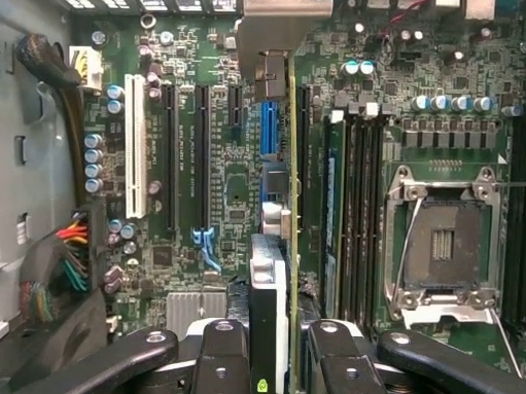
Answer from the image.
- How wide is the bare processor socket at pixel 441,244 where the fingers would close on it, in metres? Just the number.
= 0.076
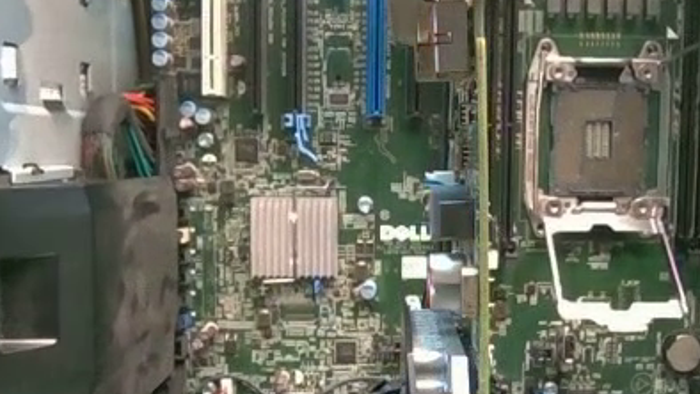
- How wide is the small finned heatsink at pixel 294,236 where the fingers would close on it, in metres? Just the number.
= 0.044
